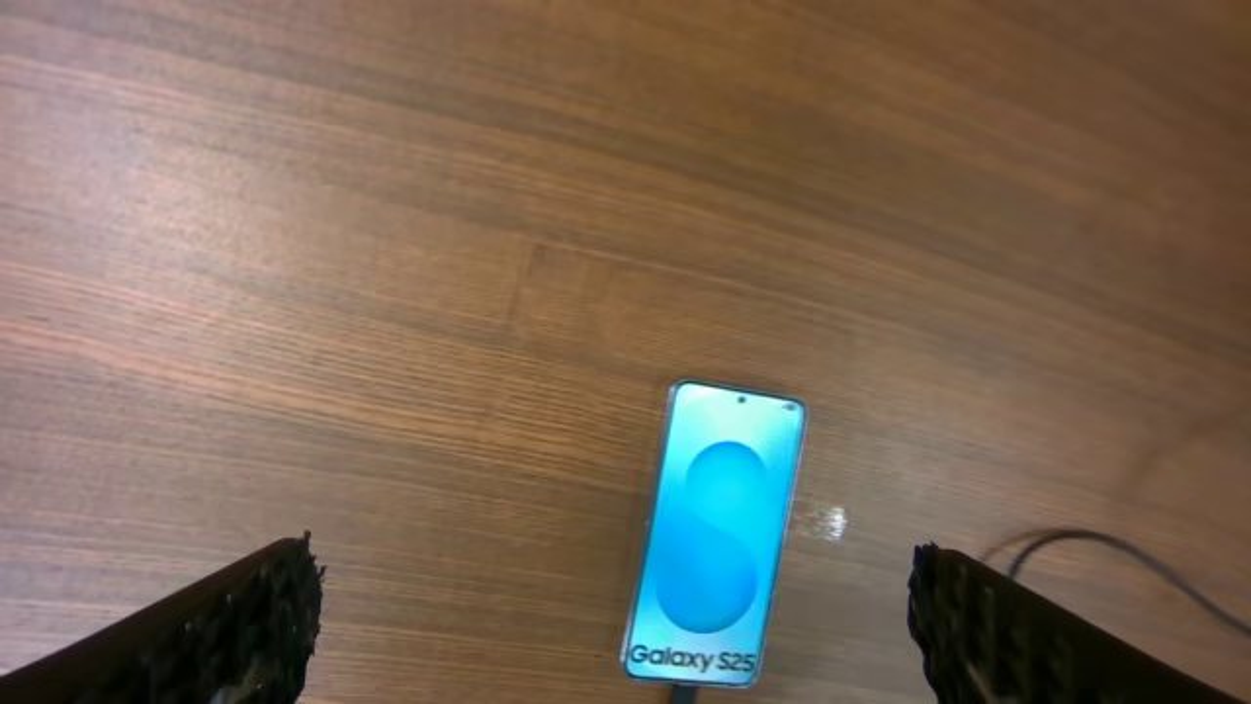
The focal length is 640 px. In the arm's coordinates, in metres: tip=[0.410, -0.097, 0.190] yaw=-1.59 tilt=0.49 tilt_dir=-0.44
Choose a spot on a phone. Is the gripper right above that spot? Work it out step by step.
Phone: pixel (732, 442)
Spot straight below the gripper: (530, 421)
Error right in the image: about 0.096 m
Error up in the image: about -0.011 m
Image right, in the arm's axes = (cos(yaw), sin(yaw)) = (cos(-1.59), sin(-1.59)) = (-0.019, -1.000)
Image up, in the arm's axes = (-sin(yaw), cos(yaw)) = (1.000, -0.019)
Move = error right * image right + error up * image up = 0.096 * (-0.019, -1.000) + (-0.011) * (1.000, -0.019) = (-0.013, -0.096) m
Target = tip + move = (0.410, -0.097) + (-0.013, -0.096) = (0.397, -0.193) m
Length of the move = sqrt((-0.013)^2 + (-0.096)^2) = 0.097 m
Lined up (within 0.02 m)? 0.097 >= 0.02, so no
